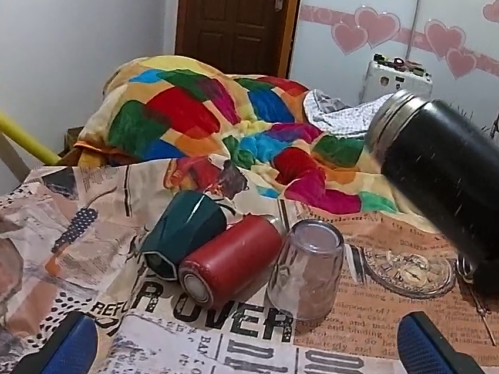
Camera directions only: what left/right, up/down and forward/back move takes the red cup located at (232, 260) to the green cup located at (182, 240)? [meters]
0.052 m left, then 0.019 m up, then 0.015 m forward

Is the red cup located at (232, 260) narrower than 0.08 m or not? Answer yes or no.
Yes

